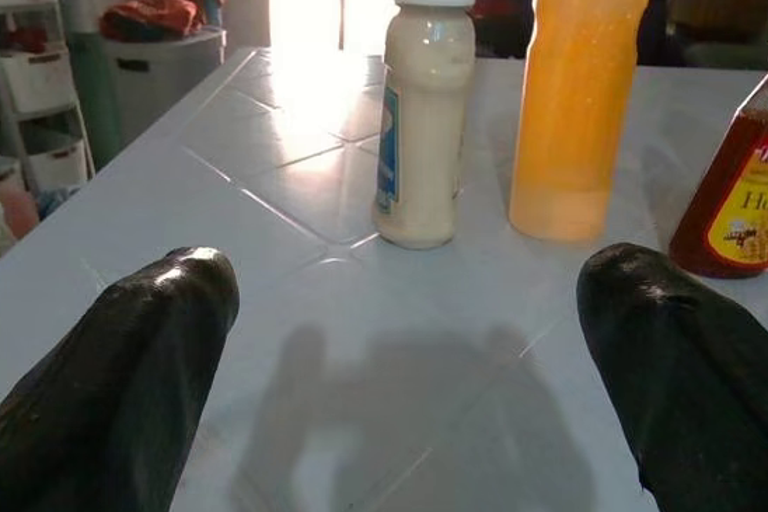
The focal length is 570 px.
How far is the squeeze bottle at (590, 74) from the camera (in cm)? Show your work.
Physical size ≈ 5.3 cm
Endpoints: (525, 66), (631, 79)
Size in pixels = √((631 - 525)² + (79 - 66)²) = 107 px
Distance = focal length · physical size / size in pixels = 570 · 5.3 / 107 = 28.2 cm
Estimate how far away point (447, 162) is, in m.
0.287
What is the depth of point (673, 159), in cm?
45.0
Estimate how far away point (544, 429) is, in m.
0.195
